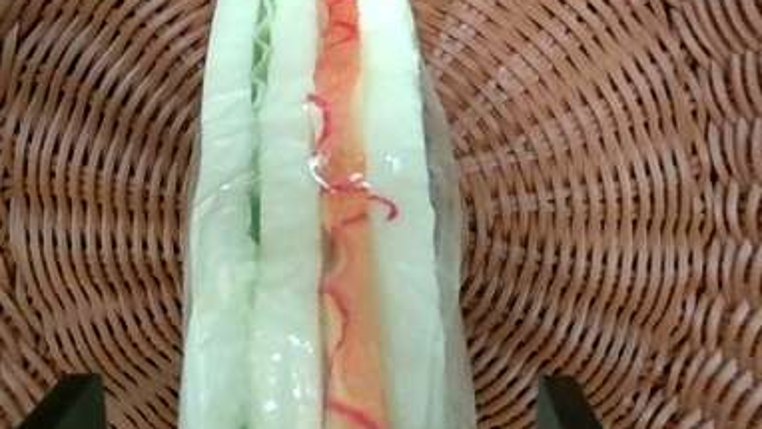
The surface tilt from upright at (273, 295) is 46 deg.
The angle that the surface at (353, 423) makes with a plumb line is 56 deg.
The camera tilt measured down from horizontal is 75 deg.
